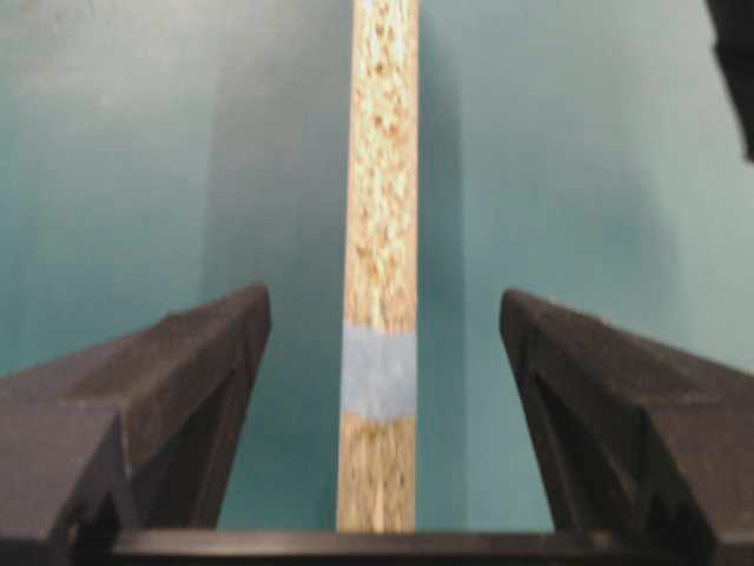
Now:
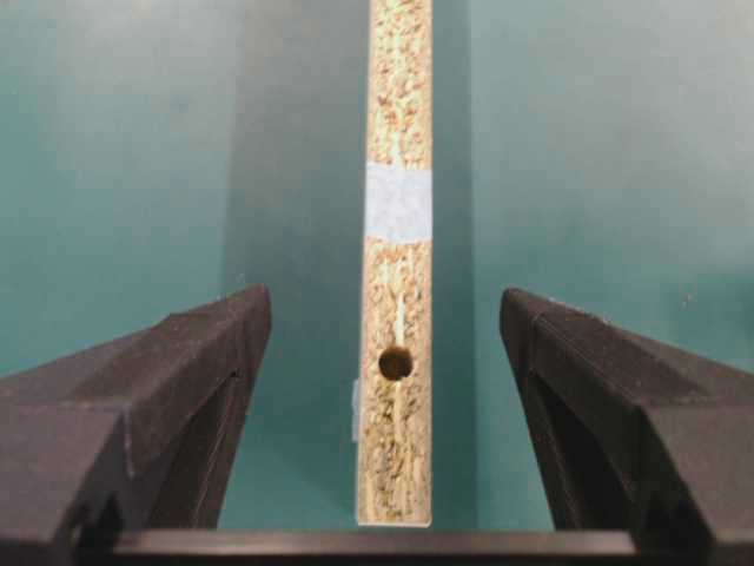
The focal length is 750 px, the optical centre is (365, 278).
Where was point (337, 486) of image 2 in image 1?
out of view
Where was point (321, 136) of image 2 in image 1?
[299, 258]
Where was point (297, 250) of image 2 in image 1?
[272, 389]
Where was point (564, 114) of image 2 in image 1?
[564, 231]
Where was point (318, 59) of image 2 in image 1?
[296, 171]
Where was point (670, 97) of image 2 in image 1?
[679, 209]
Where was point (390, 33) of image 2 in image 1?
[370, 173]
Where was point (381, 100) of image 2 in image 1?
[359, 252]
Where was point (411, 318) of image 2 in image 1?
[394, 513]
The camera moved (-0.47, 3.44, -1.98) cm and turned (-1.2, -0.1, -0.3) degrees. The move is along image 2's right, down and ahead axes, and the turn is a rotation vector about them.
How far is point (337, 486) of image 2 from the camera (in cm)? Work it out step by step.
Match in image 1: out of view, so can't triangulate
Estimated depth ≈ 21.0 cm
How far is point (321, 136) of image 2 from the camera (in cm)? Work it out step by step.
Match in image 1: (299, 258)
Lens distortion: small
With the camera's turn undone = (299, 258) rotated by (1.2, 0.1, 0.3) degrees = (300, 242)
Disparity in y = 242 − 136 = 106 px
Pixels from centre = 242 − 278 = -36 px
Depth = (focal length × move down − pixels from centre × move ahead) ÷ disparity = (750 × 3.44 − (-36) × (-1.98)) ÷ 106 = (2580 − 71.28) ÷ 106 = 2508.72 ÷ 106 = 23.7 cm
